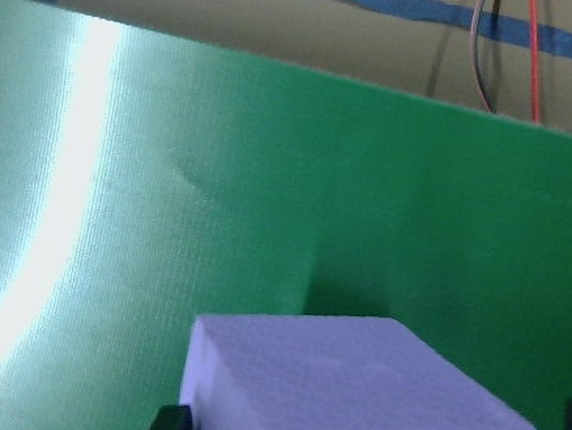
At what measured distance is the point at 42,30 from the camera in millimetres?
188

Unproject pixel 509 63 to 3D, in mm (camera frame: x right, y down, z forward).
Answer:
(88, -59, 229)

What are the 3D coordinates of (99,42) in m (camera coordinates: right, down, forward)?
(-0.056, -0.052, 0.185)

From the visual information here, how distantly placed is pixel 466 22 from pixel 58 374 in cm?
19.3

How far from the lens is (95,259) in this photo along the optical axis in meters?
0.19

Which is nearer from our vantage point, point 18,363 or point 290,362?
point 290,362

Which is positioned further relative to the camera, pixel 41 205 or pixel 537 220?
pixel 41 205

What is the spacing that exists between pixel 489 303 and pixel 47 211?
5.37 inches

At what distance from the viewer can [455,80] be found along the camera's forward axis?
0.23 meters

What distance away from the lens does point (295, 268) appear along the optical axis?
180 millimetres

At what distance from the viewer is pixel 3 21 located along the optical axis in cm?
19.0

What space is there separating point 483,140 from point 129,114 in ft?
0.34

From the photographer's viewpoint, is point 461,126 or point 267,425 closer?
point 267,425

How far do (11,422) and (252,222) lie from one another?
103mm

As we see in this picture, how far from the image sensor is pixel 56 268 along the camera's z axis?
19.5 cm

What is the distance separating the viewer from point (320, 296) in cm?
17.9

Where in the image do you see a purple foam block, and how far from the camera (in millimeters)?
(355, 405), 127 millimeters

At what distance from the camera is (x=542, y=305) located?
0.547ft
